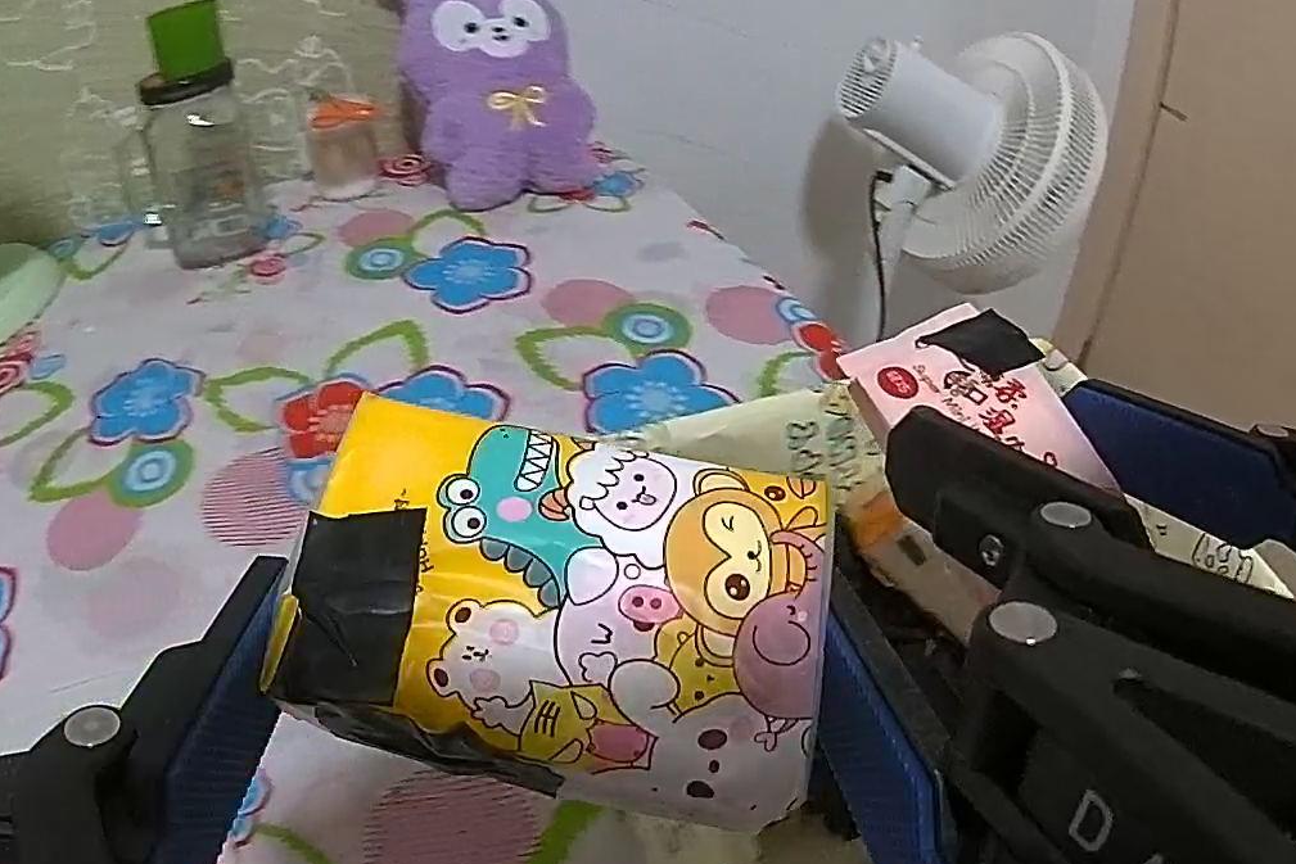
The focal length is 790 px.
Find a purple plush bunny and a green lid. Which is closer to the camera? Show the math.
Purple plush bunny: pixel (486, 46), depth ≈ 55.9 cm
Green lid: pixel (186, 35), depth ≈ 45.4 cm
Comparison: 45.4 < 55.9
Closer: green lid
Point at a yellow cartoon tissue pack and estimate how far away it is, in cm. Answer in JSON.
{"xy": [558, 615], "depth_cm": 9.8}
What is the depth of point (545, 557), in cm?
10.3
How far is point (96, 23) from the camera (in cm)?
52.8
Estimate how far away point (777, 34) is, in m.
0.748
